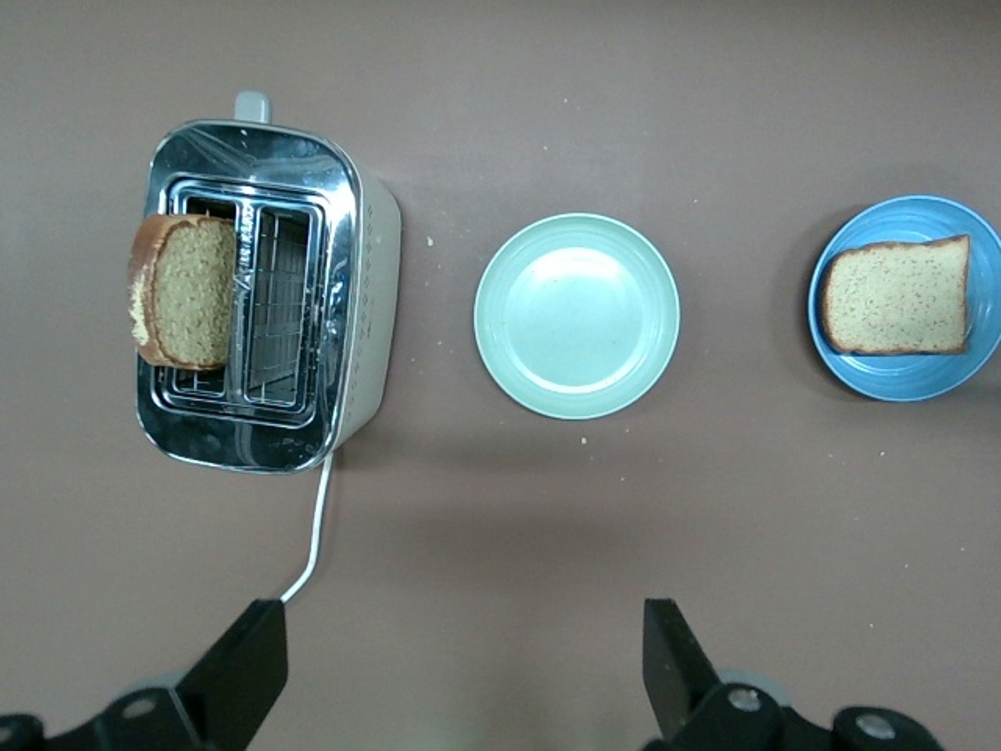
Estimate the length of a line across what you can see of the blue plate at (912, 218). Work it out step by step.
True size ~ 19.9 cm
Opposite edges: (904, 197), (904, 401)
Apparent size = 401 - 197 = 204 px
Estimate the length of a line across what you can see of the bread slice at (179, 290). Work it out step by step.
True size ~ 10.0 cm
Opposite edges: (174, 366), (185, 215)
Apparent size = sqrt((185 - 174)**2 + (366 - 215)**2) = 151 px
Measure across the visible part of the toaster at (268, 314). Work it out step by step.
True size ~ 24.5 cm
Opposite edges: (261, 472), (278, 127)
Apparent size = sqrt((278 - 261)**2 + (472 - 127)**2) = 345 px
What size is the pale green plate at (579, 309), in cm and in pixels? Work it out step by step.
True size ~ 19.9 cm
Opposite edges: (474, 316), (679, 316)
Apparent size = 679 - 474 = 205 px
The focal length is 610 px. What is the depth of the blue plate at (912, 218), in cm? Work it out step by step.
Distance = focal length * true size / apparent size = 610 * 19.9 / 204 = 59.5 cm
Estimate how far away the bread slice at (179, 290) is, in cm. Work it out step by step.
Distance = focal length * true size / apparent size = 610 * 10.0 / 151 = 40.4 cm
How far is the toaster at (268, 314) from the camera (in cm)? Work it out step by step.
Distance = focal length * true size / apparent size = 610 * 24.5 / 345 = 43.3 cm
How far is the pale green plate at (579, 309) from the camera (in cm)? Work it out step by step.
Distance = focal length * true size / apparent size = 610 * 19.9 / 205 = 59.2 cm
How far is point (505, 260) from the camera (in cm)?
58.7
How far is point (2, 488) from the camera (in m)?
0.637
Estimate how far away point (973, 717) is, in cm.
67.1
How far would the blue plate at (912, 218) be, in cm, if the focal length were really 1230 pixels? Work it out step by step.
Distance = focal length * true size / apparent size = 1230 * 19.9 / 204 = 120.0 cm
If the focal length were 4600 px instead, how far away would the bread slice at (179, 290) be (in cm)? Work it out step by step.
Distance = focal length * true size / apparent size = 4600 * 10.0 / 151 = 304.6 cm
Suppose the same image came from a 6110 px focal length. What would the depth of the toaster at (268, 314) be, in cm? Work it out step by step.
Distance = focal length * true size / apparent size = 6110 * 24.5 / 345 = 433.9 cm
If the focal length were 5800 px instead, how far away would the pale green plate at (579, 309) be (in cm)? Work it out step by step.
Distance = focal length * true size / apparent size = 5800 * 19.9 / 205 = 563.0 cm
